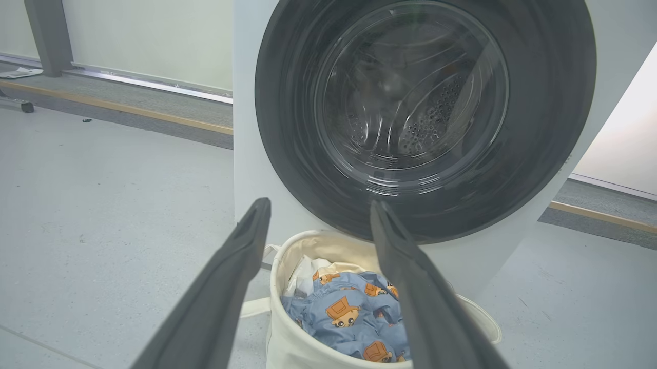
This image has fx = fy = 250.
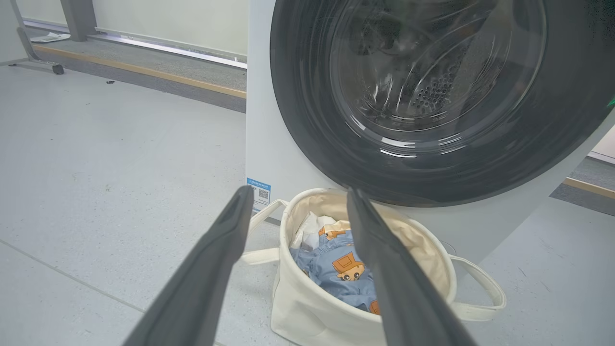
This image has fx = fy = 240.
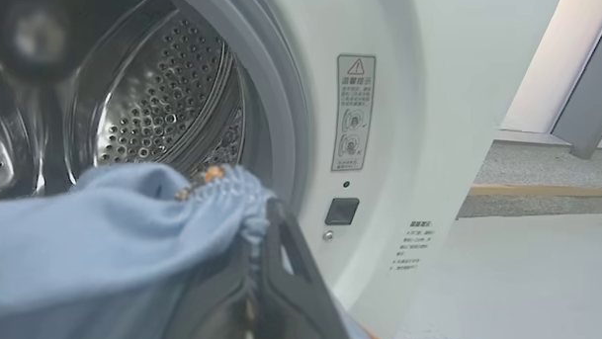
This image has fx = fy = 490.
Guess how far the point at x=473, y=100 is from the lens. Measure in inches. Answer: 12.5
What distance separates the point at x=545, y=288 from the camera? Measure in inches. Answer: 50.8
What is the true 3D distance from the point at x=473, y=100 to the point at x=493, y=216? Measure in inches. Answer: 53.8
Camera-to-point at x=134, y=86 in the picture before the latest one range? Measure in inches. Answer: 51.6
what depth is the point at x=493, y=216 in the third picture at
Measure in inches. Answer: 62.2
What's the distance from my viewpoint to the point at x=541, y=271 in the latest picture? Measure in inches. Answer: 53.1
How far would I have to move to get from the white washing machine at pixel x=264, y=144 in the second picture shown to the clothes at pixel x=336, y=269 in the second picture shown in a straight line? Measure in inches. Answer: 11.7
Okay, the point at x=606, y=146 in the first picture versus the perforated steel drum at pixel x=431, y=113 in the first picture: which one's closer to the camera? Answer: perforated steel drum at pixel x=431, y=113 in the first picture
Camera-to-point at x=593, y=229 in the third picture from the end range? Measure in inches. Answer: 44.3
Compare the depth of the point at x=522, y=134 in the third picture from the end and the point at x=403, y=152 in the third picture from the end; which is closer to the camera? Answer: point at x=522, y=134 in the third picture from the end
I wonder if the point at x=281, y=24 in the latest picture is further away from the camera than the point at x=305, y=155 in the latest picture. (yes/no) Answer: No
